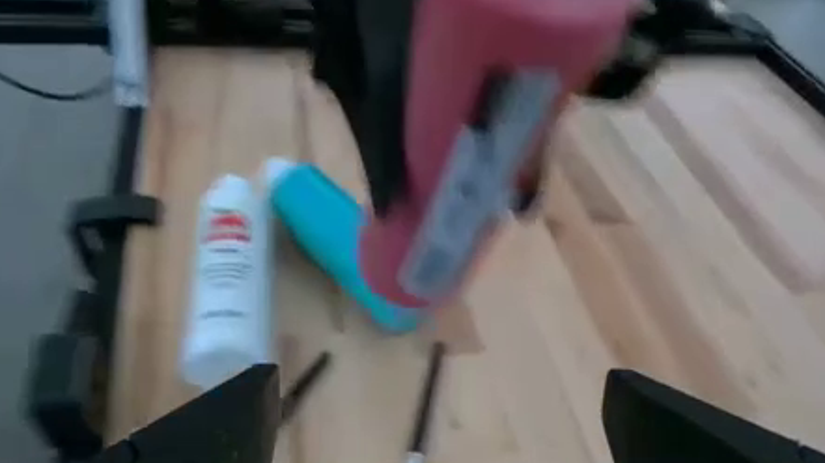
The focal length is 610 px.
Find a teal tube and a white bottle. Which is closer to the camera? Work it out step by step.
Teal tube: at (318, 210), depth ≈ 41.4 cm
White bottle: at (226, 320), depth ≈ 33.7 cm
Comparison: 33.7 < 41.4
Closer to the camera: white bottle
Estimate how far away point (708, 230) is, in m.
0.520
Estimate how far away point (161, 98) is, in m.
0.553
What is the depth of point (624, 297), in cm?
45.5
